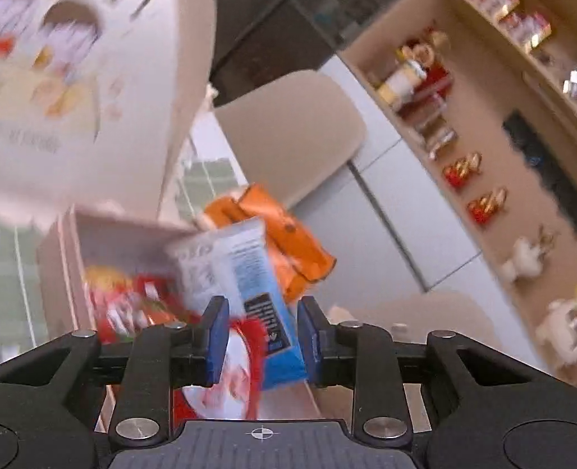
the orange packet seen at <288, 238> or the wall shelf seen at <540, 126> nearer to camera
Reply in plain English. The nearer one is the orange packet.
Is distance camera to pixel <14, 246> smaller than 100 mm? No.
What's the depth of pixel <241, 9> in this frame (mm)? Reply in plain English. Looks like 1669 mm.
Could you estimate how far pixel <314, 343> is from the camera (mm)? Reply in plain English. I'd say 111 mm.
